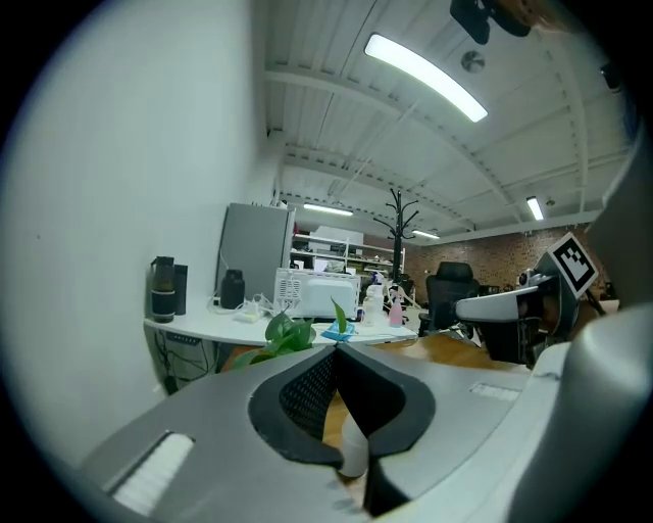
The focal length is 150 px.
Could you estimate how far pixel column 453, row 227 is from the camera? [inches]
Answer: Approximately 144.6 inches.
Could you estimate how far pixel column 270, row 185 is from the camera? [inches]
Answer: Approximately 63.7 inches.
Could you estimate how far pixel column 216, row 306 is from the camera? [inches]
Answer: Approximately 28.0 inches.
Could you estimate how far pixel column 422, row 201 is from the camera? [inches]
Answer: Approximately 112.7 inches.
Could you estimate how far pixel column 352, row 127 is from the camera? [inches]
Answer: Approximately 60.7 inches.
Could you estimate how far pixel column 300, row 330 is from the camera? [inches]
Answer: Approximately 10.8 inches.
